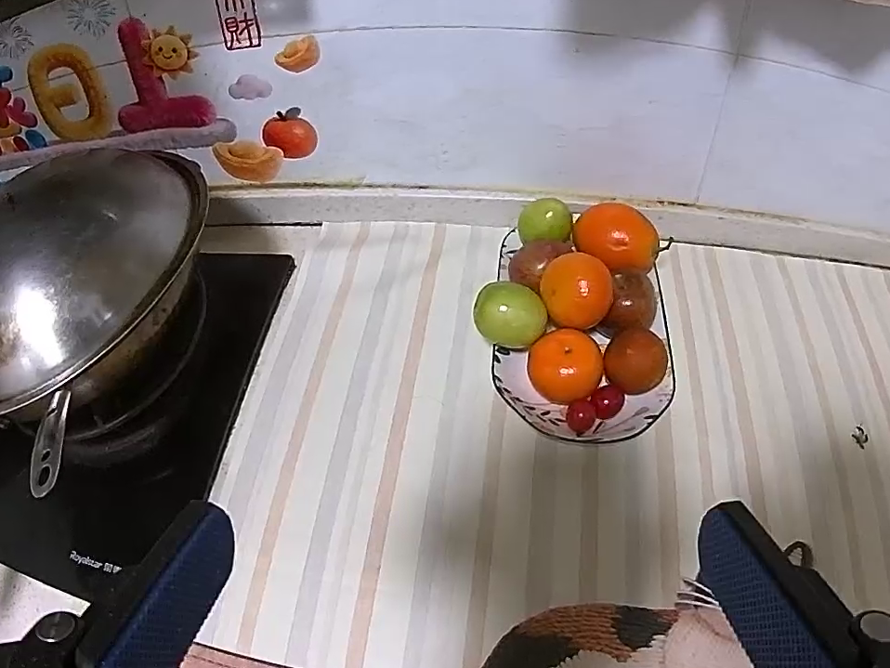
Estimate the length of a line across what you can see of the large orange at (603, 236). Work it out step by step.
Physical size ≈ 8.2 cm
Edge pixels: (573, 236), (658, 236)
Size in the image = 658 − 573 = 85 px
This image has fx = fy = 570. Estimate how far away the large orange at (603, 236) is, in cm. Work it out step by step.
Depth = focal length × physical size ÷ size in the image = 570 × 8.2 ÷ 85 = 55.0 cm
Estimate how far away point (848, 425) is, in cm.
45.4
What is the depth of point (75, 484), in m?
0.424
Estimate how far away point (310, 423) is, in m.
0.476
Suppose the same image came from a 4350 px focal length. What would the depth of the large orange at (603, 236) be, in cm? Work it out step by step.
Depth = focal length × physical size ÷ size in the image = 4350 × 8.2 ÷ 85 = 419.6 cm
